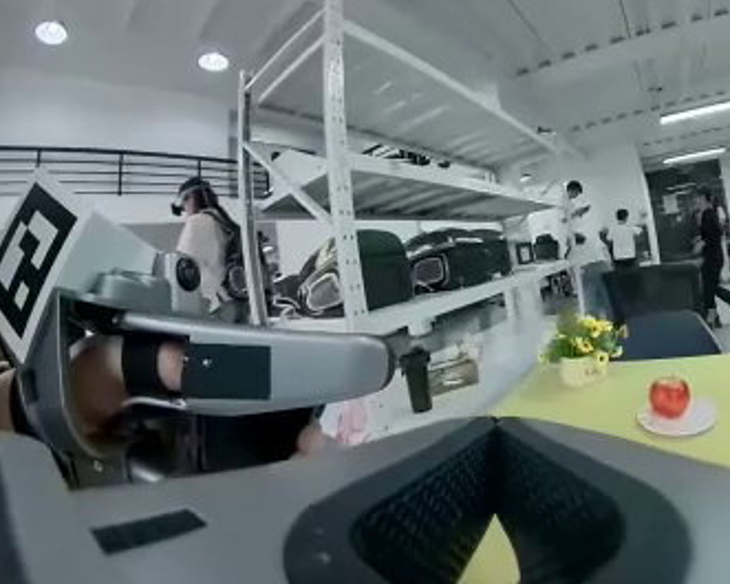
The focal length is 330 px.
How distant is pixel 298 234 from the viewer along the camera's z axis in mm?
5424

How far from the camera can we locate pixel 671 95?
2573 mm

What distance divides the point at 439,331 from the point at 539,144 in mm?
3077

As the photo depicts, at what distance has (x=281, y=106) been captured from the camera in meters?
1.348

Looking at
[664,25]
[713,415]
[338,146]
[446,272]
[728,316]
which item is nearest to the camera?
[713,415]

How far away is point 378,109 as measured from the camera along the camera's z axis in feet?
4.704

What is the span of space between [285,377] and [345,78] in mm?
1328

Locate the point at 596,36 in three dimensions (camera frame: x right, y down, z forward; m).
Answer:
(1.821, -2.264, 1.913)

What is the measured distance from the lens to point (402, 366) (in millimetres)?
1114

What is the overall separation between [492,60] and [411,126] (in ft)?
5.791

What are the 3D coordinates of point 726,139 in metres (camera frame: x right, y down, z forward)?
(5.840, -2.582, 3.027)

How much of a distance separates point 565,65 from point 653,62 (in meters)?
1.086

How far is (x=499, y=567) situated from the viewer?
14.12 inches

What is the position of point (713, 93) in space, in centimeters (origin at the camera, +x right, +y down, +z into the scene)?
(428.8, -263.6, 226.8)

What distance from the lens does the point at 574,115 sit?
3.530m

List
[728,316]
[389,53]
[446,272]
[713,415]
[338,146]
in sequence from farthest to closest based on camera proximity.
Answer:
[728,316]
[446,272]
[389,53]
[338,146]
[713,415]

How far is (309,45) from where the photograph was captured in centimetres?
105.6

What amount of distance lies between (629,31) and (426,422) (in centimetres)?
339.6

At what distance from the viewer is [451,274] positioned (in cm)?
125.1

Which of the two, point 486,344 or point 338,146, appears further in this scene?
point 486,344

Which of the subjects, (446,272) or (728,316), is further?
(728,316)

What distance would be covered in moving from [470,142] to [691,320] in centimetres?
162.3
